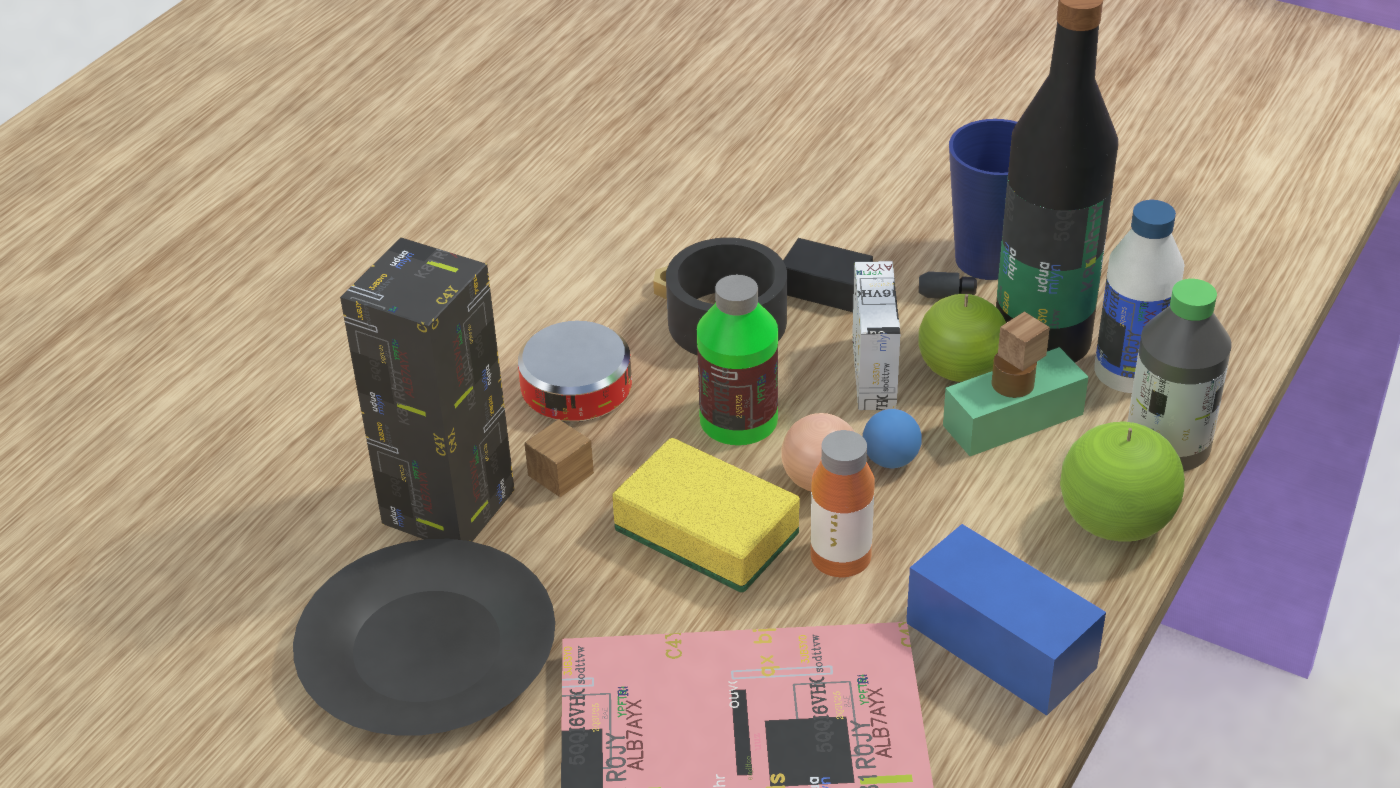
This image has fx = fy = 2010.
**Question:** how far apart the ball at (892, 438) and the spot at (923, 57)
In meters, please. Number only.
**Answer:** 0.56

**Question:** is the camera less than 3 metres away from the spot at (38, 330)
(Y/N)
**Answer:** Y

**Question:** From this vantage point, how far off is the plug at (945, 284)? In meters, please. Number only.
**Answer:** 1.59

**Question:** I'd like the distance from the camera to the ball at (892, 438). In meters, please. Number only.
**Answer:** 1.43

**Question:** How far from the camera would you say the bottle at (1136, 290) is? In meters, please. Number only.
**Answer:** 1.45

